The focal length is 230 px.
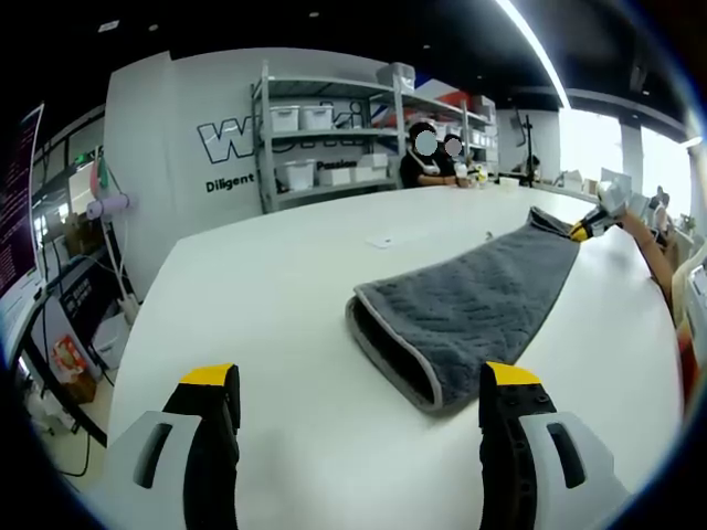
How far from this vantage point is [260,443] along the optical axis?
0.116m

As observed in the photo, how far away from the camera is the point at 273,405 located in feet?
0.484

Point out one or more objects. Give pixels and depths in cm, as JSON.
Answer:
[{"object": "grey towel", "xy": [475, 304], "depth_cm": 22.2}, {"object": "white table", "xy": [276, 298], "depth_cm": 29.3}]

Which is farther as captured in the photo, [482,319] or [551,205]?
[551,205]

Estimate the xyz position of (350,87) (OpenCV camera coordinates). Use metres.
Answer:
(-0.077, -1.948, 2.035)

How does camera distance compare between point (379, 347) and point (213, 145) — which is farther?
point (213, 145)

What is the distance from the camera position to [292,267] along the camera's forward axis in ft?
1.254

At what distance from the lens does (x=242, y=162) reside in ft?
6.924

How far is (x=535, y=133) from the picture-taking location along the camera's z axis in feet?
12.796

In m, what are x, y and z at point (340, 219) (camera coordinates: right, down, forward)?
(-0.049, -0.134, 0.673)

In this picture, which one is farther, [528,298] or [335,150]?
[335,150]

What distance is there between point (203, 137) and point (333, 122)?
61.71 inches

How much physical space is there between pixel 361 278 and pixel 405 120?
3.619 meters

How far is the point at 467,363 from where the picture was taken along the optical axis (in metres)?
0.145

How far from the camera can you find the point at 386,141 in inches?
117.40

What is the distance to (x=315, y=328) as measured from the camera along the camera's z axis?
9.26 inches

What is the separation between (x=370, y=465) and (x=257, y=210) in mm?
2638

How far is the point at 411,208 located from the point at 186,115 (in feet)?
8.085
